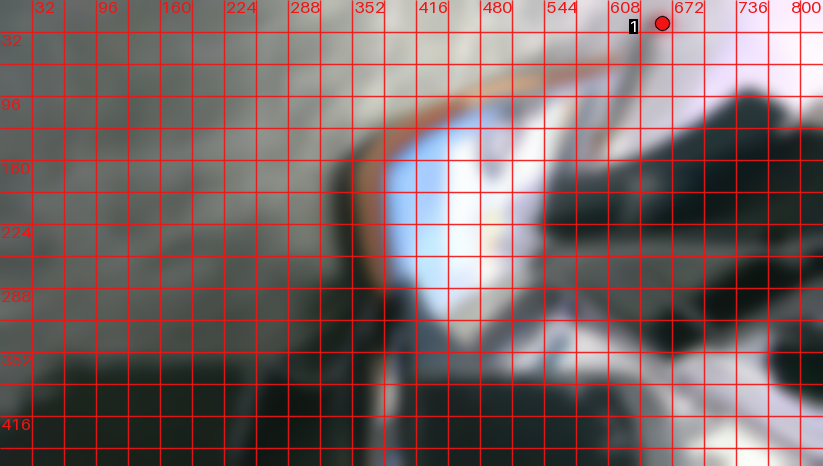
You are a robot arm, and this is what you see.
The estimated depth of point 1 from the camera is 24.7 cm.
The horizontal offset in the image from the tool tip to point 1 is 15.5 cm right.
